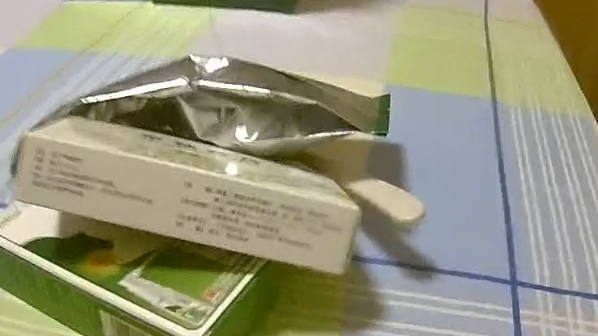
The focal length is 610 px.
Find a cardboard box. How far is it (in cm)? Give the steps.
Pixel: (120, 174)
Opposite edges: (19, 150), (356, 230)
Span in pixels = sqrt((356 - 19)**2 + (230 - 150)**2) = 346 px
Real span ~ 12.1 cm
Distance from the camera = focal length * real span / span in pixels = 610 * 12.1 / 346 = 21.3 cm
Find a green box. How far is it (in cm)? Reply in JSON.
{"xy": [173, 306], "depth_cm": 20.3}
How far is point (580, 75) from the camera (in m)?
0.61
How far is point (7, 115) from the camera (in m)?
0.35
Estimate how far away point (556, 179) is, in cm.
31.2
